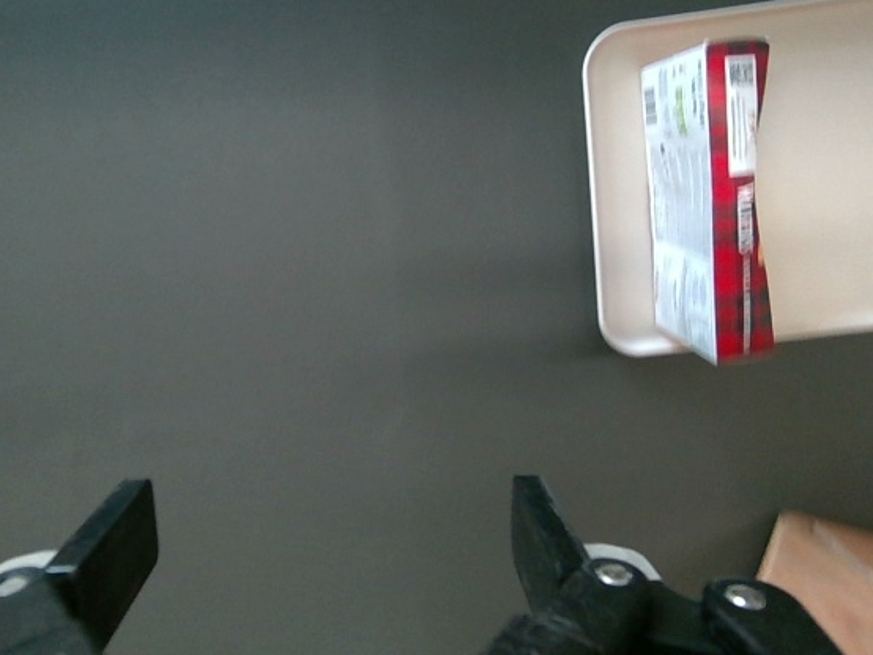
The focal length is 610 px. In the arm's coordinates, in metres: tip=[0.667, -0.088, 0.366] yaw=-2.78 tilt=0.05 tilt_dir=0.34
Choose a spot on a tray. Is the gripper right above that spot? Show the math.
Tray: at (613, 183)
Spot straight below the gripper: (376, 276)
Error right in the image ≈ 0.195 m
Error up in the image ≈ 0.076 m
Image right, in the arm's axes = (cos(yaw), sin(yaw)) = (cos(-2.78), sin(-2.78)) = (-0.935, -0.354)
Image up, in the arm's axes = (-sin(yaw), cos(yaw)) = (0.354, -0.935)
Move = error right × image right + error up × image up = 0.195 × (-0.935, -0.354) + 0.076 × (0.354, -0.935) = (-0.155, -0.140) m
Goal = tip + move = (0.667, -0.088) + (-0.155, -0.140) = (0.512, -0.228) m
Length of the move = √((-0.155)² + (-0.140)²) = 0.209 m
Lined up (within 0.02 m)? 0.209 ≥ 0.02, so no
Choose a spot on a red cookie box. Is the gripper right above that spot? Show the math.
Red cookie box: at (713, 200)
Spot straight below the gripper: (376, 276)
Error right in the image ≈ 0.223 m
Error up in the image ≈ 0.065 m
Image right, in the arm's axes = (cos(yaw), sin(yaw)) = (cos(-2.78), sin(-2.78)) = (-0.935, -0.354)
Image up, in the arm's axes = (-sin(yaw), cos(yaw)) = (0.354, -0.935)
Move = error right × image right + error up × image up = 0.223 × (-0.935, -0.354) + 0.065 × (0.354, -0.935) = (-0.185, -0.140) m
Goal = tip + move = (0.667, -0.088) + (-0.185, -0.140) = (0.482, -0.228) m
Length of the move = √((-0.185)² + (-0.140)²) = 0.232 m
Lined up (within 0.02 m)? 0.232 ≥ 0.02, so no
